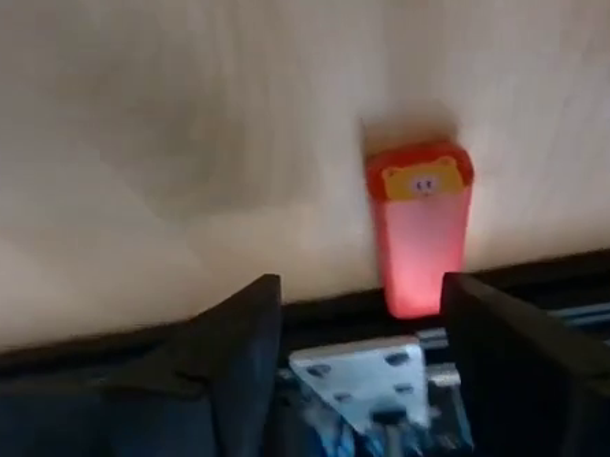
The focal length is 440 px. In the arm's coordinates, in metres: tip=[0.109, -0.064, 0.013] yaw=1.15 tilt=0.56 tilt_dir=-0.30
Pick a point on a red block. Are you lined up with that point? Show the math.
Red block: at (417, 231)
Where the gripper would land: (353, 214)
Offset right in the picture: about 0.014 m
Offset up in the picture: about 0.008 m (as if seen from straight overhead; perspective puts the point's pixel below the landing spot)
Picture right, in the arm's axes = (cos(yaw), sin(yaw)) = (cos(1.15), sin(1.15)) = (0.408, 0.913)
Picture up, in the arm's axes = (-sin(yaw), cos(yaw)) = (-0.913, 0.408)
Move = offset right * picture right + offset up * picture up = 0.014 * (0.408, 0.913) + 0.008 * (-0.913, 0.408) = (-0.002, 0.016) m
Target = tip + move = (0.109, -0.064) + (-0.002, 0.016) = (0.107, -0.048) m
Length of the move = sqrt((-0.002)^2 + 0.016^2) = 0.016 m
Lined up (within 0.02 m)? 0.016 < 0.02, so yes
